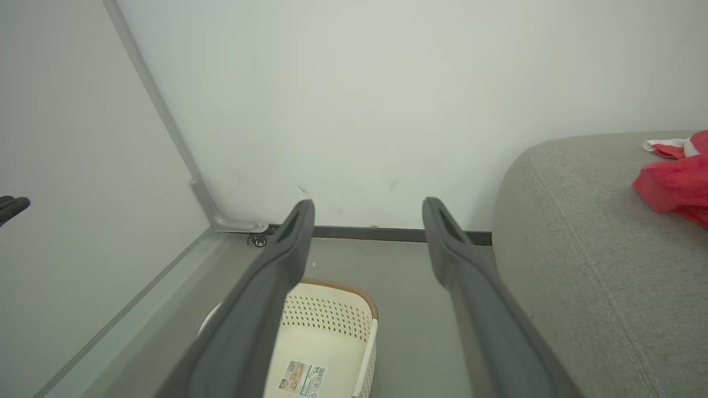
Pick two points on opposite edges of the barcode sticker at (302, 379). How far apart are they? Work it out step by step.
True size ≈ 8.0 cm
Endpoints: (283, 375), (322, 385)
Size in the image = √((322 - 283)² + (385 - 375)²) = 40 px
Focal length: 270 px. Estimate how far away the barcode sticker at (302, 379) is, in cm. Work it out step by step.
Depth = focal length × true size / size in the image = 270 × 8.0 / 40 = 54.0 cm
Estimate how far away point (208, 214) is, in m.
0.834
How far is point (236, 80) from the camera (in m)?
0.619
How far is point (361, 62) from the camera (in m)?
0.529
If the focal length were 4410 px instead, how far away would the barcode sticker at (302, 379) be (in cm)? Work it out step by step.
Depth = focal length × true size / size in the image = 4410 × 8.0 / 40 = 882.0 cm
